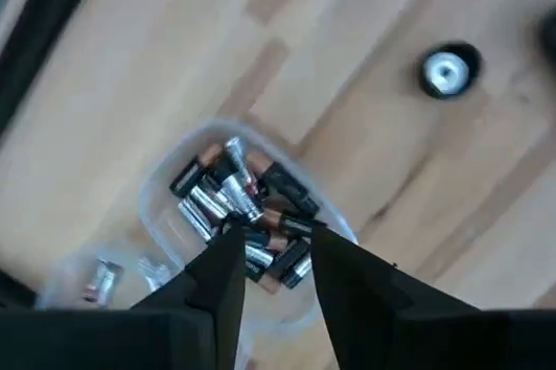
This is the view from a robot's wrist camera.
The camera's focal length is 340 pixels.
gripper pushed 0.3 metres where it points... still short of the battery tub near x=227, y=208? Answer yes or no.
No
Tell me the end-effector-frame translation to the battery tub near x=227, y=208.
Left: 28 millimetres, down: 50 millimetres, forward: 141 millimetres
